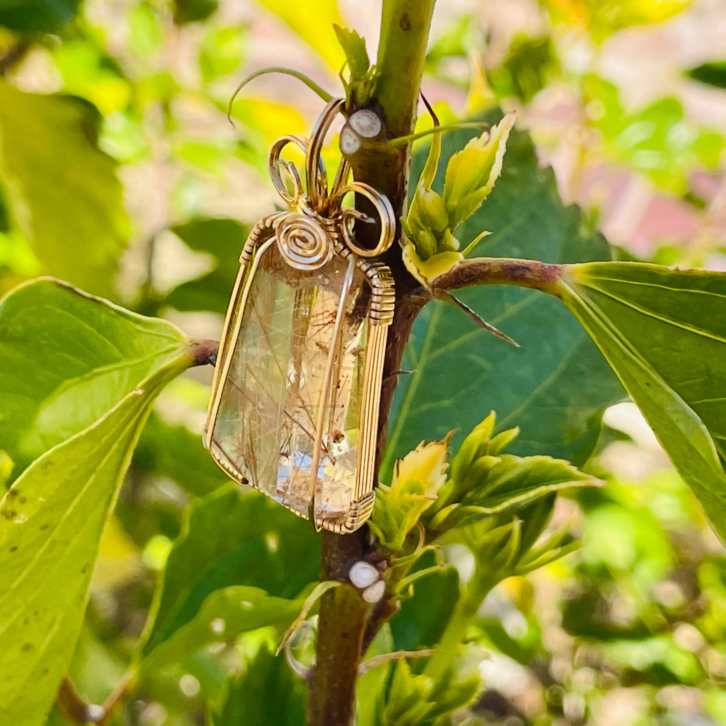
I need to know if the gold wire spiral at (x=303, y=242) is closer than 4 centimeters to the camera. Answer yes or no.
No

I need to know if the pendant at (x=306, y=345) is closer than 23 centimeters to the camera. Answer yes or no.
Yes

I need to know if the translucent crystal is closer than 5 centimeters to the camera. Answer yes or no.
No

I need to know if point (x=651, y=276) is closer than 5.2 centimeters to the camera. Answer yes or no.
No

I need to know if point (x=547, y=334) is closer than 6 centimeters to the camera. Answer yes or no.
No

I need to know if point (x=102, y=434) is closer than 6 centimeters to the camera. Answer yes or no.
No

